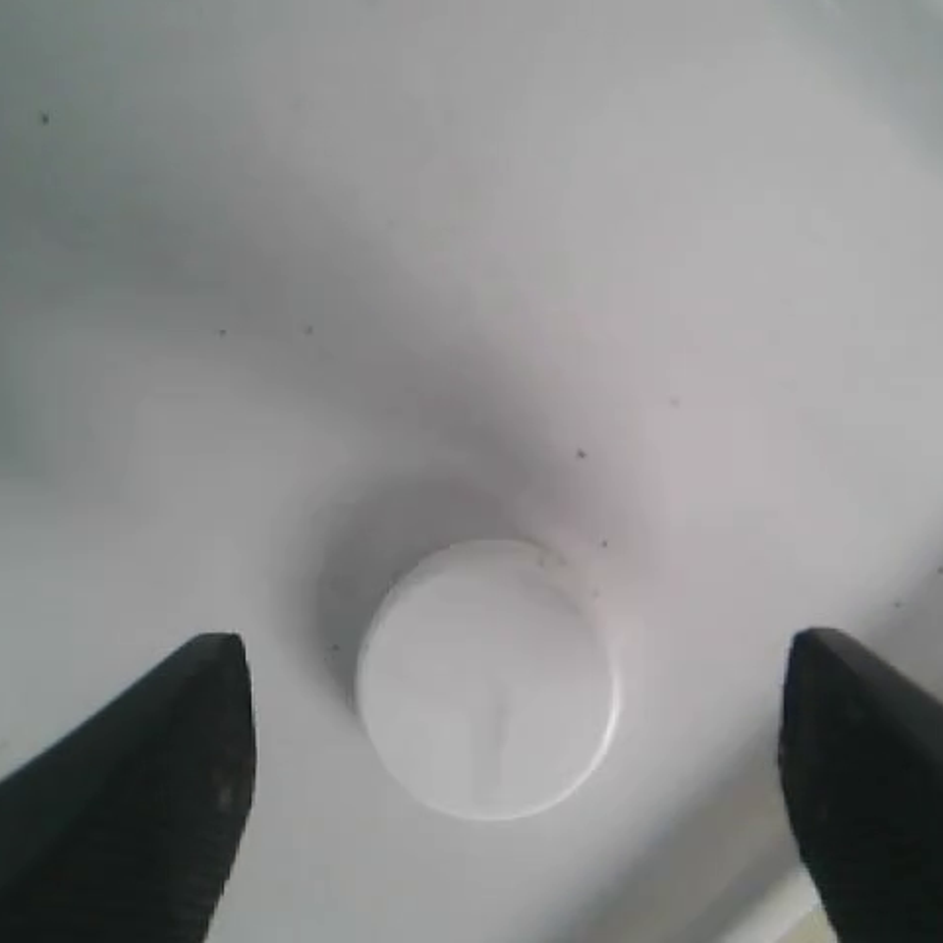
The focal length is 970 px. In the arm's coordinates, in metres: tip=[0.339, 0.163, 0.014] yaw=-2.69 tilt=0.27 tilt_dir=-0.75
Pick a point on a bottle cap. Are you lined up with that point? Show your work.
Bottle cap: pixel (490, 676)
Going straight down, the gripper lands at: (537, 624)
Offset right in the image ≈ -0.007 m
Offset up in the image ≈ -0.009 m
Image right, in the arm's axes = (cos(yaw), sin(yaw)) = (cos(-2.69), sin(-2.69)) = (-0.900, -0.436)
Image up, in the arm's axes = (-sin(yaw), cos(yaw)) = (0.436, -0.900)
Move = offset right * image right + offset up * image up = -0.007 * (-0.900, -0.436) + (-0.009) * (0.436, -0.900) = (0.002, 0.011) m
Goal = tip + move = (0.339, 0.163) + (0.002, 0.011) = (0.341, 0.174) m
Distance to move = sqrt(0.002^2 + 0.011^2) = 0.011 m
Lined up (within 0.02 m)? 0.011 < 0.02, so yes
